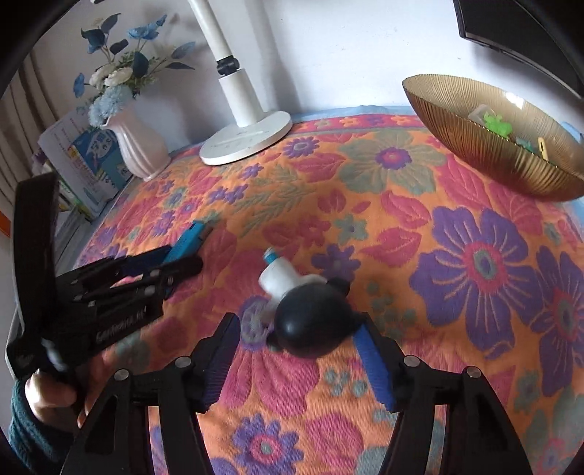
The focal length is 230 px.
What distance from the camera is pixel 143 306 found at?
0.102 metres

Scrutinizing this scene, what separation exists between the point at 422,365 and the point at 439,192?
153 millimetres

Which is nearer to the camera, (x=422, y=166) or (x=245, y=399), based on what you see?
(x=245, y=399)

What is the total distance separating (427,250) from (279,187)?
147 mm

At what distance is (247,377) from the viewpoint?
0.116 m

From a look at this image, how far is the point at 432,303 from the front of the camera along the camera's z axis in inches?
4.40

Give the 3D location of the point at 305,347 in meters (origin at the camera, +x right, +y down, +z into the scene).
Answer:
(0.005, 0.038, 0.092)

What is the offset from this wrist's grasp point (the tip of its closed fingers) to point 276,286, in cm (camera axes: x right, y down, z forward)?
(-1.1, -2.1, -0.6)

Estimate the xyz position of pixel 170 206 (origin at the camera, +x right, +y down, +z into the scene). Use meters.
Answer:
(-0.164, -0.069, 0.259)

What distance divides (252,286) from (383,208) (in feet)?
0.377

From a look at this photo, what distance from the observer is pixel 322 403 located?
9.8cm

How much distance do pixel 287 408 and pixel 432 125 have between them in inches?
9.65

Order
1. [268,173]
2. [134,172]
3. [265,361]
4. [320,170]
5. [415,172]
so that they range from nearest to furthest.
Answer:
[265,361]
[415,172]
[320,170]
[268,173]
[134,172]

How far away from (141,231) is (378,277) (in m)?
0.286

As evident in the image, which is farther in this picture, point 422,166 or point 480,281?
point 422,166

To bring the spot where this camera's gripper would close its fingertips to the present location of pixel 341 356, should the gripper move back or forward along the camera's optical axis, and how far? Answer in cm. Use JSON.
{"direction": "back", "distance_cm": 1.8}

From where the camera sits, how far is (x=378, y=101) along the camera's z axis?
12.44 inches

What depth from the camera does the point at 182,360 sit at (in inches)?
2.79

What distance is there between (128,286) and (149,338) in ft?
0.200

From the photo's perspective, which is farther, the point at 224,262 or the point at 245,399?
the point at 224,262

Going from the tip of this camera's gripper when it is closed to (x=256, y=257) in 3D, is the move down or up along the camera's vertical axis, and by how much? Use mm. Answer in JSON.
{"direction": "up", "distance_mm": 38}

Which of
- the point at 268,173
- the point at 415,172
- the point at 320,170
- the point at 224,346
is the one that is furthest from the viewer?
the point at 268,173

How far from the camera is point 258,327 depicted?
134 millimetres

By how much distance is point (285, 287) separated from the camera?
119mm

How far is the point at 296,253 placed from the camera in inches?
6.29

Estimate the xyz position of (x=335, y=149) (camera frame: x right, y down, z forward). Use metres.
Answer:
(0.047, -0.124, 0.232)

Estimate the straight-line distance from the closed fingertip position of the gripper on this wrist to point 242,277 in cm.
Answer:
5.5
